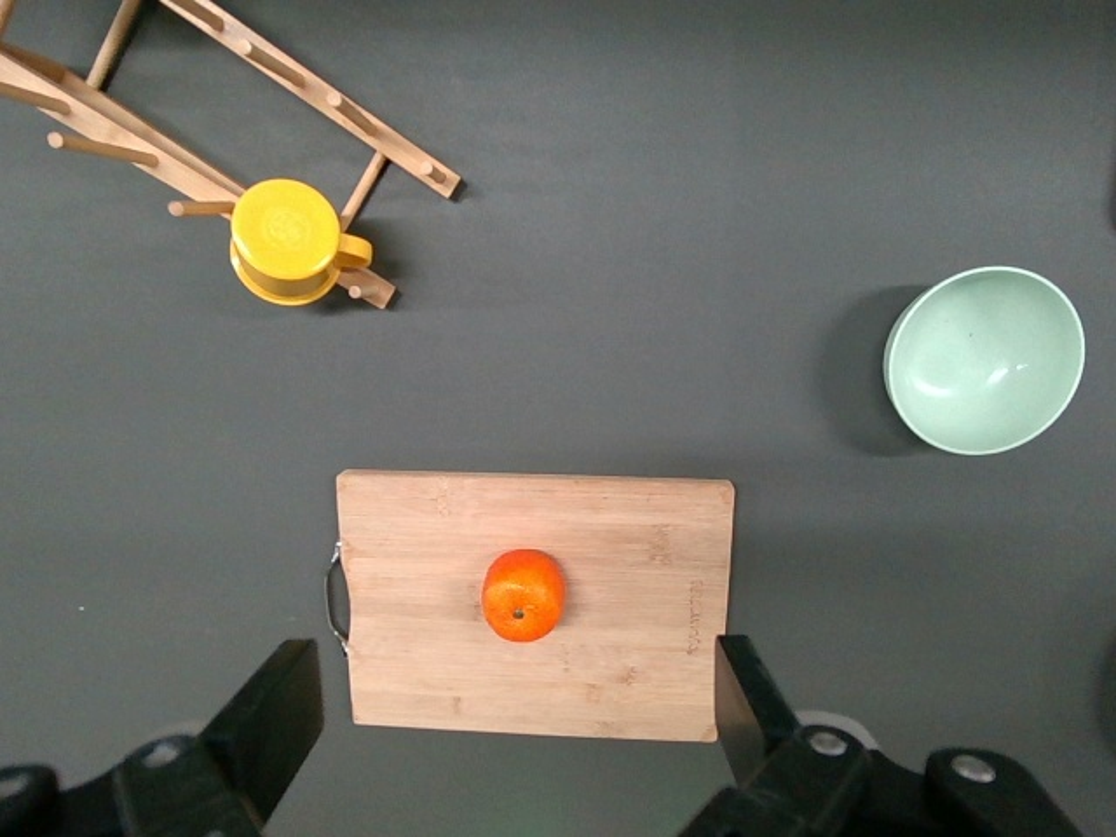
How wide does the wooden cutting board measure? About 12.7 inches
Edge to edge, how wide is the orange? About 2.5 inches
